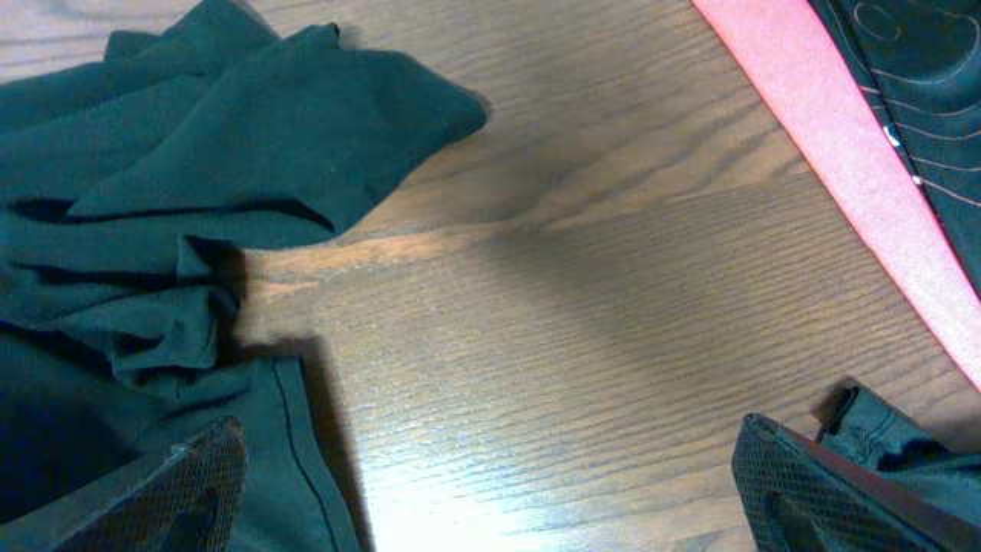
the dark cloth at <908, 40> left/right of gripper:
right
fingertip plane to the dark cloth at <908, 40> (inches):
10.1
